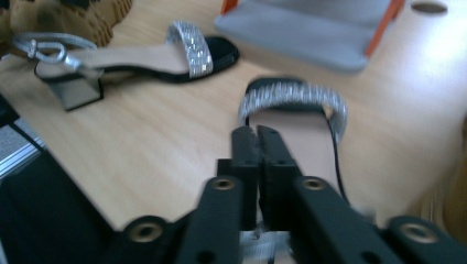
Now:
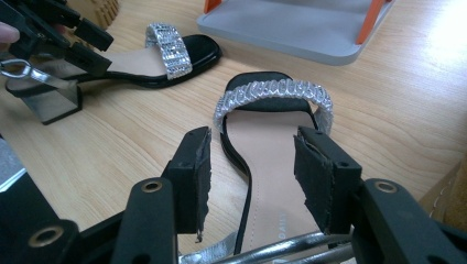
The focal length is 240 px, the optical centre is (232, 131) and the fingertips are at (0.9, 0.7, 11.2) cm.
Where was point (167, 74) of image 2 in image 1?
[190, 70]
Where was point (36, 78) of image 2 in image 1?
[68, 66]
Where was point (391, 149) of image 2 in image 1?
[394, 152]
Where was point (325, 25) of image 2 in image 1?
[336, 37]
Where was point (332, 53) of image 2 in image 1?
[342, 63]
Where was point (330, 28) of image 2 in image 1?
[341, 40]
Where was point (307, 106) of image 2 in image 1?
[322, 110]
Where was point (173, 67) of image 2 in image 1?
[197, 65]
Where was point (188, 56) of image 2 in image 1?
[210, 56]
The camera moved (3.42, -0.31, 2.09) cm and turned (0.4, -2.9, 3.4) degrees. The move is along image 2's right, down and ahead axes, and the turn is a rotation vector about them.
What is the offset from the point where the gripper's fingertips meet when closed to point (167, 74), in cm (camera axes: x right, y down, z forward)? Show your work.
Match in image 1: (190, 70)
Lens distortion: small
Without the rotation = (190, 70) rotated by (-0.4, 2.9, -3.4) degrees = (199, 74)
Shift in x = 199 - 167 = 32 px
Pixels from centre = 199 - 232 = -33 px
Depth = (focal length * move right - pixels from centre * move ahead) / shift = (240 * 3.42 - (-33) * 2.09) / 32 = (820.8 - (-68.97)) / 32 = 889.77 / 32 = 27.8 cm
Right of the camera = (x - centre x) * depth / focal length = (167 - 232) * 27.8 / 240 = -7.5 cm
Down from the camera = (y - centre y) * depth / focal length = (74 - 131) * 27.8 / 240 = -6.6 cm
From the fingertips = (right, down, depth) - fingertips = (-7.5, -6.6, 27.8) - (0.9, 0.7, 11.2) = (-8.4, -7.3, 16.6) cm
Would closing now pinch that exact spot? no
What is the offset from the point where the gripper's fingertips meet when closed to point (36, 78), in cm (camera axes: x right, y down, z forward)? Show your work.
Match in image 1: (68, 66)
Lens distortion: small
Without the rotation = (68, 66) rotated by (-0.4, 2.9, -3.4) degrees = (82, 79)
Shift in x = 82 - 36 = 46 px
Pixels from centre = 82 - 232 = -150 px
Depth = (focal length * move right - pixels from centre * move ahead) / shift = (240 * 3.42 - (-150) * 2.09) / 46 = (820.8 - (-313.5)) / 46 = 1134.3 / 46 = 24.7 cm
Right of the camera ≈ -20.4 cm
Down from the camera ≈ -5.5 cm
From the fingertips = (right, down, depth) - fingertips = (-20.4, -5.5, 24.7) - (0.9, 0.7, 11.2) = (-21.3, -6.2, 13.5) cm
Would closing now pinch that exact spot? no
